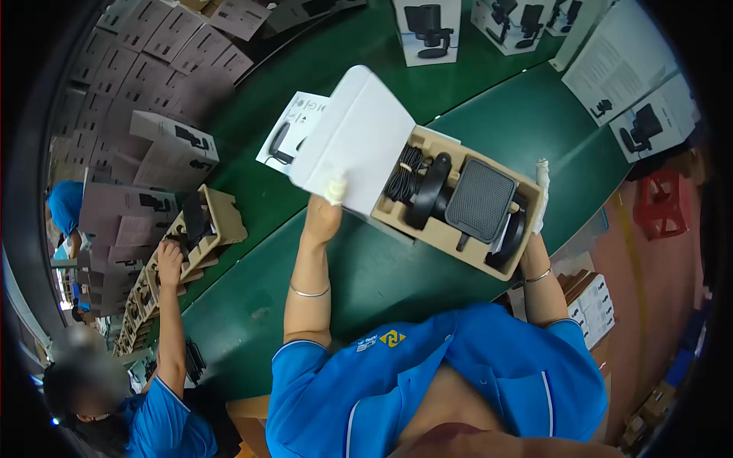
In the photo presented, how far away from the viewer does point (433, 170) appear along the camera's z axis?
0.317 metres

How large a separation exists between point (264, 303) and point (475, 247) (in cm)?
46.2

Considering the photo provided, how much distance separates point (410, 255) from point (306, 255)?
0.186 meters

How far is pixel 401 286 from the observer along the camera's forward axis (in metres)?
0.411

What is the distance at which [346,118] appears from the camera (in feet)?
0.715

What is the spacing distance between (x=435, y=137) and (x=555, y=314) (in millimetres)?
364

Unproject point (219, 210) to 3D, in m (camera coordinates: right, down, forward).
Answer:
(-0.310, -0.050, 0.442)

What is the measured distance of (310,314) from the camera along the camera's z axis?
0.353 meters

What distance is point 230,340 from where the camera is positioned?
52.9 cm

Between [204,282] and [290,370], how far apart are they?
1.530 ft

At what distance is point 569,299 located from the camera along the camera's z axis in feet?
2.283

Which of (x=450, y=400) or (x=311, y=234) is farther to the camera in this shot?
(x=311, y=234)

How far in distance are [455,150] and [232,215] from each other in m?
0.478

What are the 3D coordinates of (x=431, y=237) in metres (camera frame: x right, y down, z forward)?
(0.093, 0.006, 0.303)

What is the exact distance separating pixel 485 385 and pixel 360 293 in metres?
0.307

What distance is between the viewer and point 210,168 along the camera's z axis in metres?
0.540

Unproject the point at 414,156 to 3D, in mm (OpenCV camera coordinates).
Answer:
(76, -111, 320)

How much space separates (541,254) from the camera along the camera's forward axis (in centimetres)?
29.6

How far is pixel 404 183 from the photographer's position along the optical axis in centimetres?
32.2
